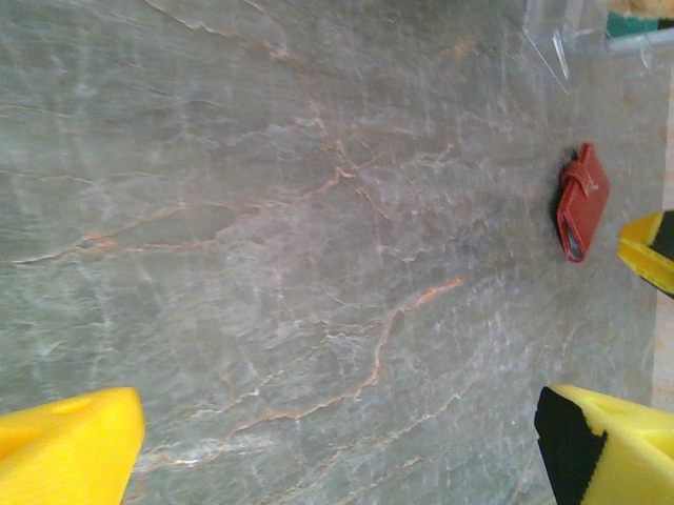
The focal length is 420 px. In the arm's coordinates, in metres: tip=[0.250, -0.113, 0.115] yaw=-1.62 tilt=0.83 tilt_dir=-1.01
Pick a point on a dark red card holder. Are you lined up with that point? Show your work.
Dark red card holder: pixel (586, 184)
Where the gripper would land, going straight down: (173, 335)
Gap right in the image ≈ 0.398 m
Gap up in the image ≈ 0.095 m
Image right, in the arm's axes = (cos(yaw), sin(yaw)) = (cos(-1.62), sin(-1.62)) = (-0.049, -0.999)
Image up, in the arm's axes = (-sin(yaw), cos(yaw)) = (0.999, -0.049)
Move = gap right × image right + gap up × image up = 0.398 × (-0.049, -0.999) + 0.095 × (0.999, -0.049) = (0.075, -0.402) m
Goal = tip + move = (0.250, -0.113) + (0.075, -0.402) = (0.325, -0.515) m
Distance to move = √(0.075² + (-0.402)²) = 0.409 m
Lined up (within 0.02 m)? 0.409 ≥ 0.02, so no
